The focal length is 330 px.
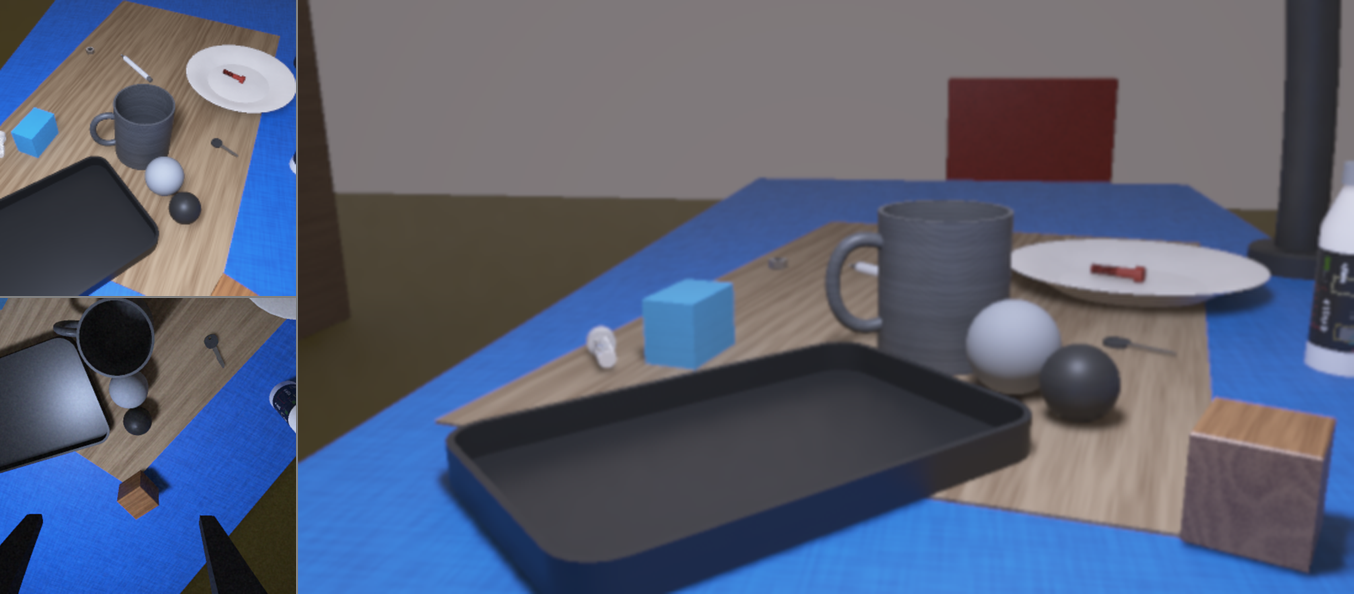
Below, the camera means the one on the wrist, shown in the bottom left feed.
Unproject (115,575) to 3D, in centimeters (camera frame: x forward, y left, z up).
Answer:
(70.3, 7.0, -27.6)

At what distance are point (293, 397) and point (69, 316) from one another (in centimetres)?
32.4

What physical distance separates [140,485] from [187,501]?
116 millimetres

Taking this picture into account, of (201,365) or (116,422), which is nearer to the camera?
(201,365)

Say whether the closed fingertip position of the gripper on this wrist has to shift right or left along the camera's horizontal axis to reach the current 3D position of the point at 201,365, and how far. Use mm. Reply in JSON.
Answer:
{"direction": "right", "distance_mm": 89}

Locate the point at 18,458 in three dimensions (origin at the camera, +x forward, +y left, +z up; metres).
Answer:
(0.562, 0.222, -0.022)

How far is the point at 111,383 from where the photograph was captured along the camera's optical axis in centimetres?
46.0

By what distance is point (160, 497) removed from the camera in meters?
0.605

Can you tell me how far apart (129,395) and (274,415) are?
9.26 inches

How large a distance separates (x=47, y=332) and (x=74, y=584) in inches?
20.72

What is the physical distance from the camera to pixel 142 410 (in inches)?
19.33

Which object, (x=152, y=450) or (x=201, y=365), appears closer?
(x=201, y=365)

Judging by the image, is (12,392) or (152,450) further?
(152,450)

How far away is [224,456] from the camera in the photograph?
56.2 centimetres

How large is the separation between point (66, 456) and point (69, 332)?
0.241 m

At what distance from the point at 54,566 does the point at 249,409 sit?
0.502 meters

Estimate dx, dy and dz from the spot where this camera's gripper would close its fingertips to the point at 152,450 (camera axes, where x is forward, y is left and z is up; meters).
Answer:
(0.412, -0.019, 0.024)

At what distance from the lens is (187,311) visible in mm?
453

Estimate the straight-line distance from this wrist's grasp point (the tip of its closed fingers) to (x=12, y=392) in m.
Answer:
0.428

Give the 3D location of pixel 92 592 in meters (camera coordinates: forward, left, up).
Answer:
(0.730, 0.123, -0.324)

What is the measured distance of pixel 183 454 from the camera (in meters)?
0.562

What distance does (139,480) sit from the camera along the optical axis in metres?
0.547

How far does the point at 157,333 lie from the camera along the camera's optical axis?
1.532 ft

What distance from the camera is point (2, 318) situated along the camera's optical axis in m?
0.457
